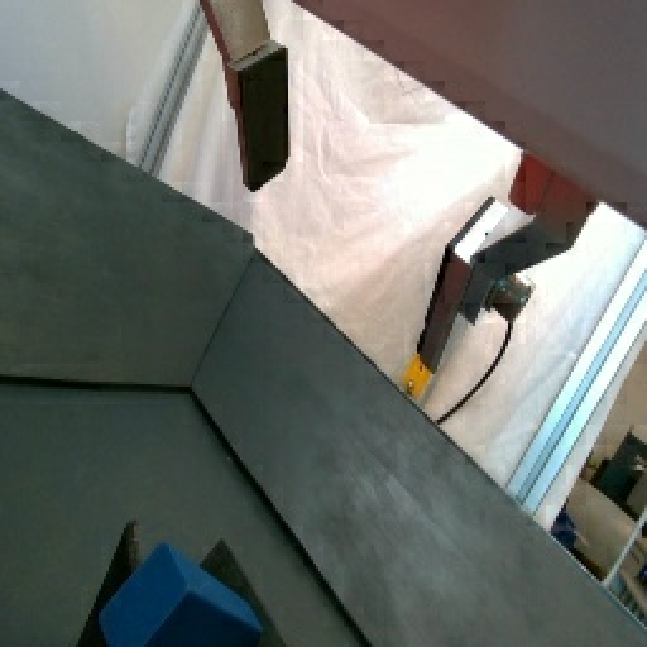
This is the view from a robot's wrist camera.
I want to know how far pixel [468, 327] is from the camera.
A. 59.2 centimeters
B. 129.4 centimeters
A
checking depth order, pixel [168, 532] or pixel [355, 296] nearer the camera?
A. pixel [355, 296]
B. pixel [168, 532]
B
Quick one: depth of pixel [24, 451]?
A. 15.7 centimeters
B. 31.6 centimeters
B
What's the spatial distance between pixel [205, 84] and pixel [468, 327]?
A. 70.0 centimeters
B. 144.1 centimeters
A
